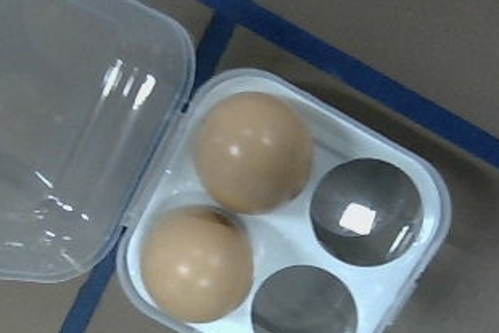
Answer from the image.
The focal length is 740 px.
Prompt: Which of the brown egg at (256, 148) or the hinged lid at (20, 89) survives longer if the picture is cropped downward from its top?
Response: the brown egg

Prompt: For a person standing opposite the camera and facing it, which side of the hinged lid at (20, 89) is the brown egg at (256, 148) on from their point of view, left or right?
Response: left

Prompt: Splitting the picture with one vertical line so the hinged lid at (20, 89) and the brown egg at (256, 148) land on different sides, which side gets the brown egg at (256, 148): right or left?
Response: right

Prompt: Reading the picture downward from its upper edge, which comes last, the brown egg at (256, 148) or the hinged lid at (20, 89)?
Response: the brown egg

